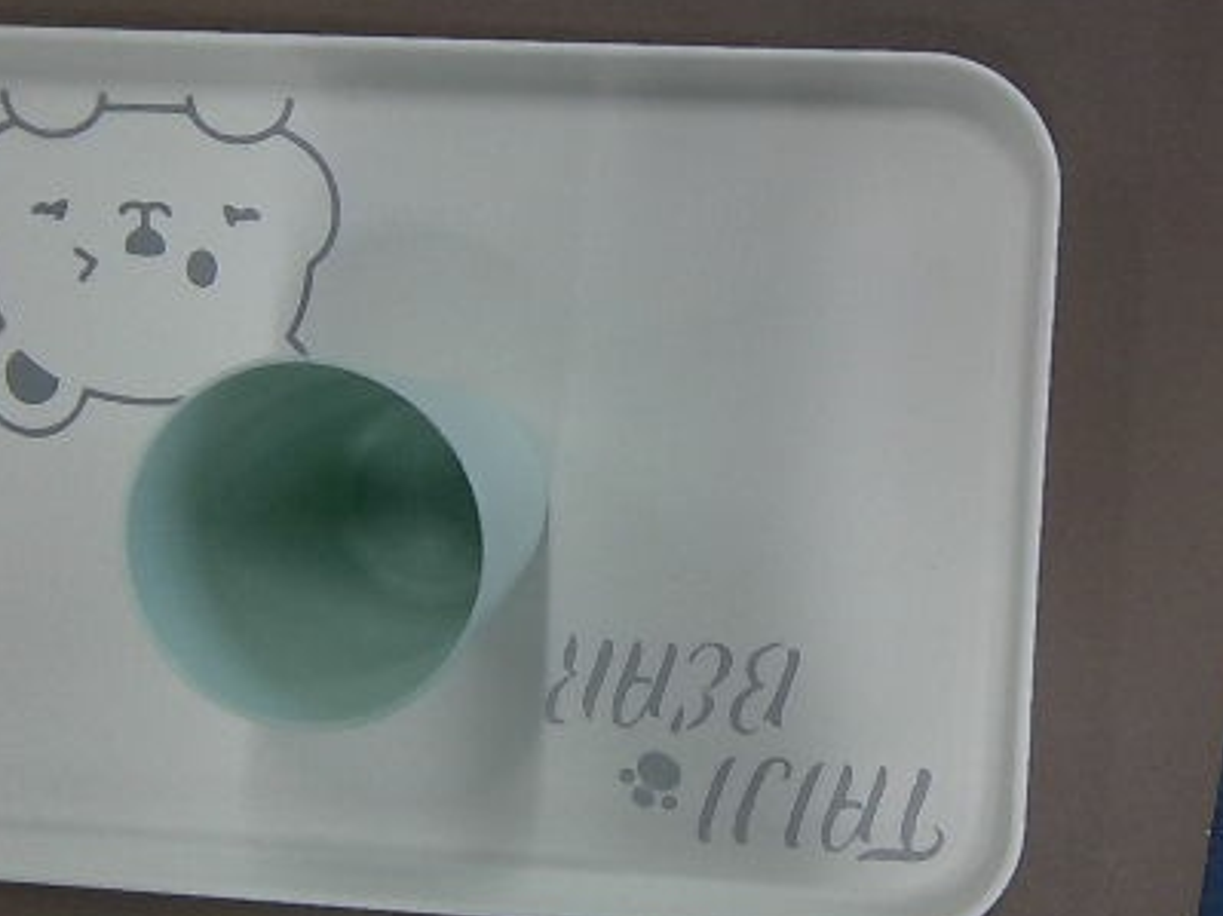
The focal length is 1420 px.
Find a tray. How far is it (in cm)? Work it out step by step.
Position in the image: (752, 277)
Edges: (431, 911), (456, 41)
Apparent span = sqrt((456 - 431)^2 + (911 - 41)^2) = 870 px
Physical span: about 22.4 cm
Depth = focal length * physical span / apparent span = 1420 * 22.4 / 870 = 36.6 cm
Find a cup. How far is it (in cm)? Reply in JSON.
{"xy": [335, 522], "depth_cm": 36.2}
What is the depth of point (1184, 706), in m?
0.358
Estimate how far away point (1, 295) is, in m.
0.371
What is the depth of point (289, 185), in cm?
36.4
